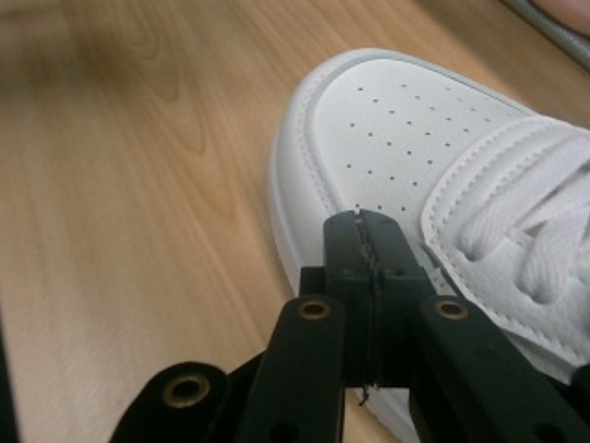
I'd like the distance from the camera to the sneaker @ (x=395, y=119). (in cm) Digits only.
15.2
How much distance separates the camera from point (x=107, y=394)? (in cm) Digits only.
15.1
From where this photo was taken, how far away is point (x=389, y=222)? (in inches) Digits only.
4.1
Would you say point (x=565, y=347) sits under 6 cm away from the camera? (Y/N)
N
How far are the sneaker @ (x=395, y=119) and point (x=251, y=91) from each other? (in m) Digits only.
0.091
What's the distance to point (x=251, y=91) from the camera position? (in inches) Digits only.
8.4
